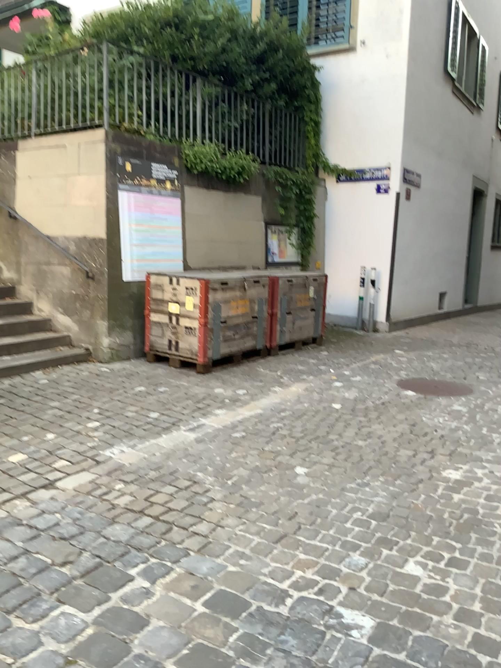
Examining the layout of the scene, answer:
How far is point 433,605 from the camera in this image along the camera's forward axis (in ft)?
6.31

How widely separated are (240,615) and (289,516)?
2.40 feet

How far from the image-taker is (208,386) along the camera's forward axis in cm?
497

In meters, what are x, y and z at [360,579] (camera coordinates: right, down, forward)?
(0.42, 0.95, 2.08)

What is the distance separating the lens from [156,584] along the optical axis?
6.77 feet

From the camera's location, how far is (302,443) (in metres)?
3.56

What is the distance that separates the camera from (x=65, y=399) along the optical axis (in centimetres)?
429

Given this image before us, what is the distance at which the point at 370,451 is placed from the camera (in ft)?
11.2

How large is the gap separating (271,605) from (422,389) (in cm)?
330

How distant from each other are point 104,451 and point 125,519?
88 centimetres

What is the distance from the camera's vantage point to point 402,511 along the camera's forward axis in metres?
2.63

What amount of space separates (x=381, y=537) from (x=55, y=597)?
133 centimetres

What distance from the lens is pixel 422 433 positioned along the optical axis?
3.75m

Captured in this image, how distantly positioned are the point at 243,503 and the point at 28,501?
105cm

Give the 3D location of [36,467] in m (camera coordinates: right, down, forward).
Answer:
(-1.20, 0.79, 3.12)

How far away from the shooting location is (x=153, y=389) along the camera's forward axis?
4758 millimetres

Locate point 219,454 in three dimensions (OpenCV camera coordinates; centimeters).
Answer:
(-18, 77, 337)
